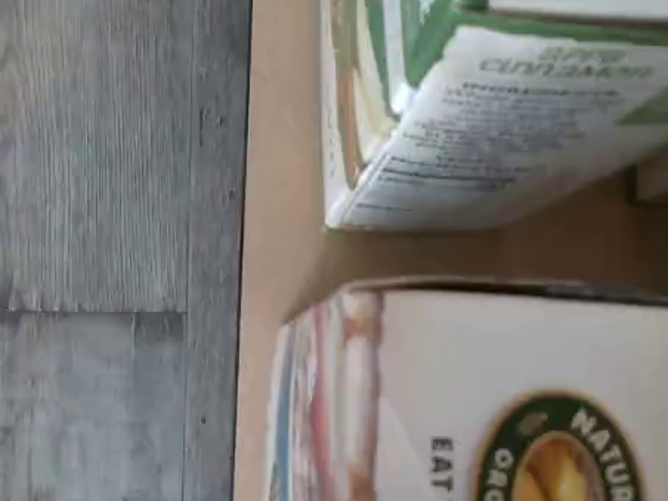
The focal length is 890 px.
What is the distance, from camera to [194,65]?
1.336 ft

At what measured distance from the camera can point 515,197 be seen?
241mm

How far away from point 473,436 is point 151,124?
0.322m

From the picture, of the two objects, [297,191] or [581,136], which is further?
[297,191]

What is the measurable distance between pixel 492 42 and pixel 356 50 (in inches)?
3.33

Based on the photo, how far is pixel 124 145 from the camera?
0.400 meters

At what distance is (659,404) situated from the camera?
0.110 m

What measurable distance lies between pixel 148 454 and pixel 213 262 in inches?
3.47

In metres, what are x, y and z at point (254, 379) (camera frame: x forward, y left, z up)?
(0.312, 0.028, -0.045)

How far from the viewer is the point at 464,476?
0.105m

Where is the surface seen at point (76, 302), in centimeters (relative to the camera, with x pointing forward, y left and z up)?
(38.9, 11.4, -2.3)

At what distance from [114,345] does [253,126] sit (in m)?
0.126

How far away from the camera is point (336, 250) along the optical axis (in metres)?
0.318

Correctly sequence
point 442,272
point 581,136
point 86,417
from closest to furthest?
point 581,136 → point 442,272 → point 86,417

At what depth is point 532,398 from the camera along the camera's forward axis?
0.354 ft

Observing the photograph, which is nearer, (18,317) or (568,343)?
(568,343)

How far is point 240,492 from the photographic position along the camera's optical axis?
12.17 inches

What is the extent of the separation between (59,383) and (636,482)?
31.7cm

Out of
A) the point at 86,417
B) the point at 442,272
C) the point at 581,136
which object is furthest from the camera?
the point at 86,417

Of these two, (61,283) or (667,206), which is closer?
(667,206)

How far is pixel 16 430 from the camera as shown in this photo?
0.380 m

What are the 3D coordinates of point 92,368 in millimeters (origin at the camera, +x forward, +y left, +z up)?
(385, 106, -52)

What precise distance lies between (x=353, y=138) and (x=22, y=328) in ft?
0.742
